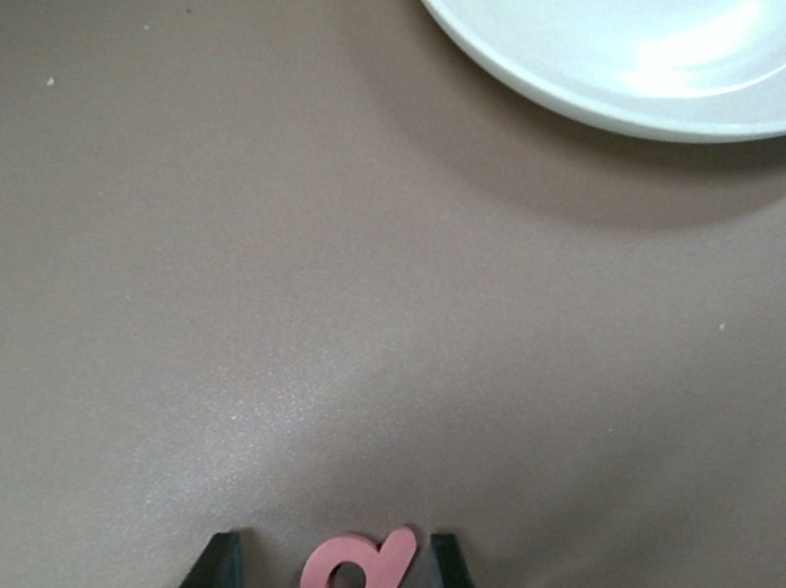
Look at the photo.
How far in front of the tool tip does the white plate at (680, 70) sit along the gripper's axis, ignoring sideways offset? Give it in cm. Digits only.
3.8
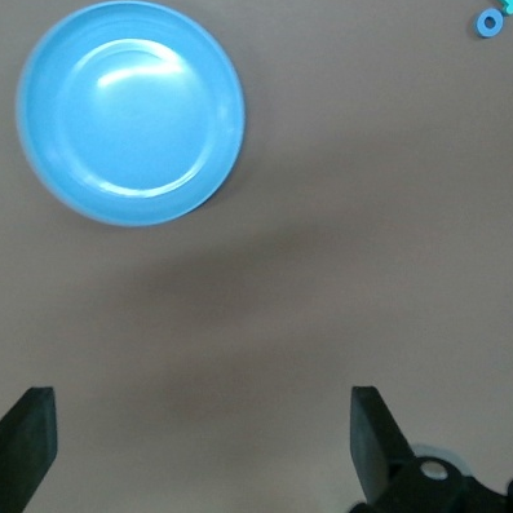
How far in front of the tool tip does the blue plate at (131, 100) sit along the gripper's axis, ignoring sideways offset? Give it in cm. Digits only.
30.6
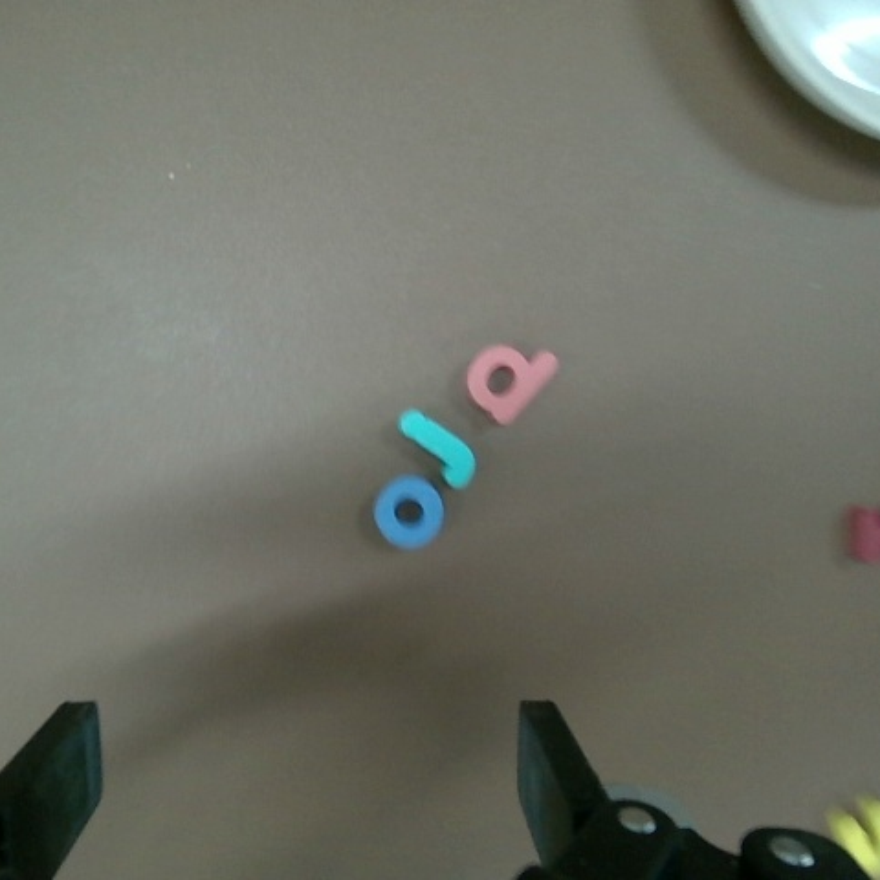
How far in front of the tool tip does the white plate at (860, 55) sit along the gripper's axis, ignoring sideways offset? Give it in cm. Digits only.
13.0
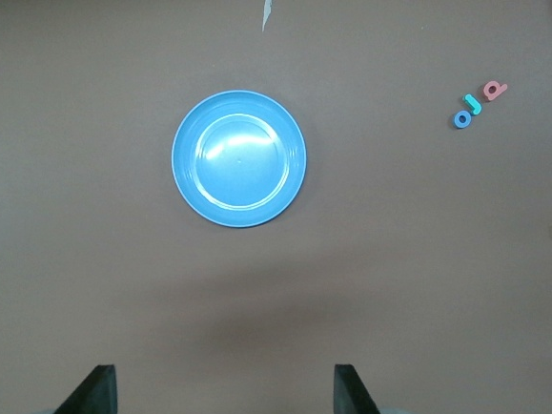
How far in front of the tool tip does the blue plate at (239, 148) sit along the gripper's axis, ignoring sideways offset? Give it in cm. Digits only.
40.6
